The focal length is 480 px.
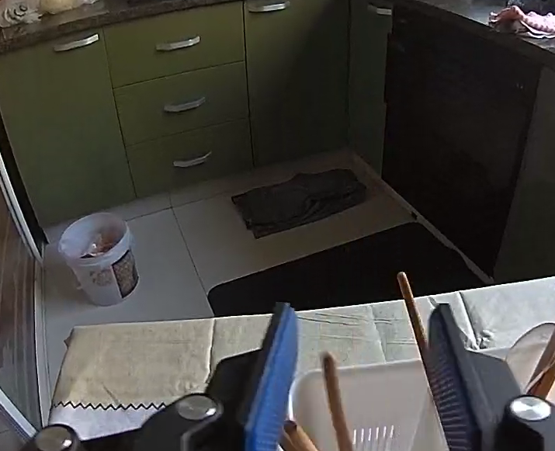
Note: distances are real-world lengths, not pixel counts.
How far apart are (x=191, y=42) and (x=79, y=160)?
0.555 m

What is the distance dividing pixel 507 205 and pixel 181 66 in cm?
110.0

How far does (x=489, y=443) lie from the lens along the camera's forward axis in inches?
2.74

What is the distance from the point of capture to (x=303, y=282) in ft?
4.848

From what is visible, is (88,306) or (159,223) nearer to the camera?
(88,306)

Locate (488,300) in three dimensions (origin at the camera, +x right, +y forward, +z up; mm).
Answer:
(206, 436, -77)

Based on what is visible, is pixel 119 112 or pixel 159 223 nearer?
pixel 119 112

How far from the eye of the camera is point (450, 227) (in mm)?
1428

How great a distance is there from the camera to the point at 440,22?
3.762 ft

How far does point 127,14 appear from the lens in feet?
4.380

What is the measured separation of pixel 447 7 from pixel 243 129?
34.09 inches

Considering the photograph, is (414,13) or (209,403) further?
(414,13)

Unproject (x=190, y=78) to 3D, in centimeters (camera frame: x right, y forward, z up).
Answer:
(-30.4, 154.4, 48.8)

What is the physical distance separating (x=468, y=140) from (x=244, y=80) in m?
0.806

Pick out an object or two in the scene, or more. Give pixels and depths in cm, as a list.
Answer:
- pale spoon [536,354]: 21.0 cm

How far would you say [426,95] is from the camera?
1.323 metres

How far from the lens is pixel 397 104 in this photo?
1.478 metres

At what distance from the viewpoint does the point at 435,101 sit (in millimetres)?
1288
